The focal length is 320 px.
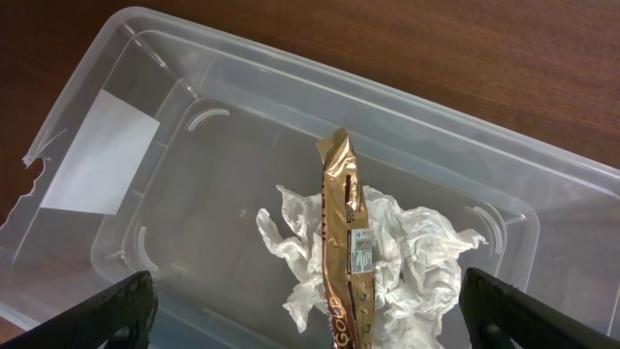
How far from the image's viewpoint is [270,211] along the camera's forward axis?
260 mm

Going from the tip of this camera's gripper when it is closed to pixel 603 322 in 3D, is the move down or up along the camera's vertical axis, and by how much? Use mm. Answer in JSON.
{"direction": "down", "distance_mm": 38}

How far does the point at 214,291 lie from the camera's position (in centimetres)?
25.3

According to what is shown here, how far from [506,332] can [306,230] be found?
168 mm

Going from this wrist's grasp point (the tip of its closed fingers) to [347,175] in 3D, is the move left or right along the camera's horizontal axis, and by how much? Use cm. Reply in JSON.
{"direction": "right", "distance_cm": 2.6}

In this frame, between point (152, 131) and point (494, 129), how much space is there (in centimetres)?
24.4

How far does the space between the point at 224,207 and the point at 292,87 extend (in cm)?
11.8

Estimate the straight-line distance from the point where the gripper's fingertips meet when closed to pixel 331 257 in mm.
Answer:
114

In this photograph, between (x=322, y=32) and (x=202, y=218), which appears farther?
(x=322, y=32)

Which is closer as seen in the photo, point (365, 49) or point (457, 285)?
point (457, 285)

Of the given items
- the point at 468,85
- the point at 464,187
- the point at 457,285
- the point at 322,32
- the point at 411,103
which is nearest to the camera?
the point at 411,103

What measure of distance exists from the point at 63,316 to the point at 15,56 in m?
0.386

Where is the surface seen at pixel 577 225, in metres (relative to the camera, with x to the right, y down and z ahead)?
(0.162, 0.030, 0.189)

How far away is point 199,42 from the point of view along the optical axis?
7.86 inches

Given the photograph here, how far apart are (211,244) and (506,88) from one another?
11.19 inches

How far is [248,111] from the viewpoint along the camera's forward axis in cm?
27.8

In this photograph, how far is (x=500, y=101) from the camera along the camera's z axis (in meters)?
0.269

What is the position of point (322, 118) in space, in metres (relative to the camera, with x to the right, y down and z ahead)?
(0.009, -0.046, 0.255)

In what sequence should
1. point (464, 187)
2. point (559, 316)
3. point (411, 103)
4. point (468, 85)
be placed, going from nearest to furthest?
1. point (559, 316)
2. point (411, 103)
3. point (464, 187)
4. point (468, 85)

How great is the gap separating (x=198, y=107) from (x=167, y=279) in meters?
0.151

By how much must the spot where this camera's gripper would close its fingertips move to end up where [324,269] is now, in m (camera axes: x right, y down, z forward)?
(0.010, 0.028, 0.111)

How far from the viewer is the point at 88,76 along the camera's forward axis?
0.190 metres

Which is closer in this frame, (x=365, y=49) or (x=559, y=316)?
(x=559, y=316)

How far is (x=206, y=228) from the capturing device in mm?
263

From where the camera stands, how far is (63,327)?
62 mm

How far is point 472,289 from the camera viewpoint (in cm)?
8.9

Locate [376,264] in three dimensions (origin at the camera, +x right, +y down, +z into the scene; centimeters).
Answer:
(4.6, 6.2, 22.1)
